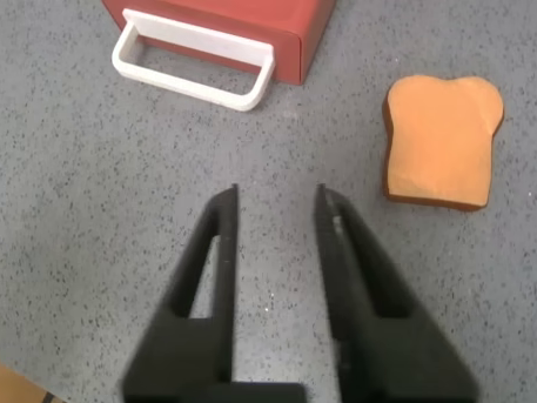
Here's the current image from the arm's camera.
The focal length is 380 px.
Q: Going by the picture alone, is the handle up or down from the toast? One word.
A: Up
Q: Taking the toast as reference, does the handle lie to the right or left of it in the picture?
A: Left
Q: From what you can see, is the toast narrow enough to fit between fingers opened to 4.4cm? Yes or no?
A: No
